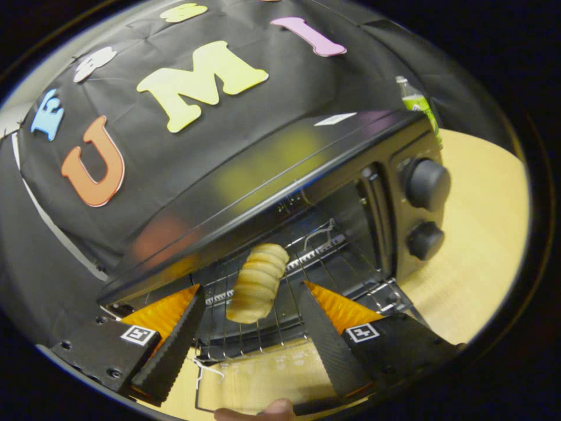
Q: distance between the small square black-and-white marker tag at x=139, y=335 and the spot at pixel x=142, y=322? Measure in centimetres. 2.4 cm
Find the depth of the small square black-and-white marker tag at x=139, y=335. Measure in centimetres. 4.6 cm
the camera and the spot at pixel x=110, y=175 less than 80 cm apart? yes
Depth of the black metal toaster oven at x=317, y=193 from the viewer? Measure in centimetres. 9.4 cm
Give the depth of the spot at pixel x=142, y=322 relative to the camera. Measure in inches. 2.6 in
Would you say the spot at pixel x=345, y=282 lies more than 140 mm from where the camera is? yes
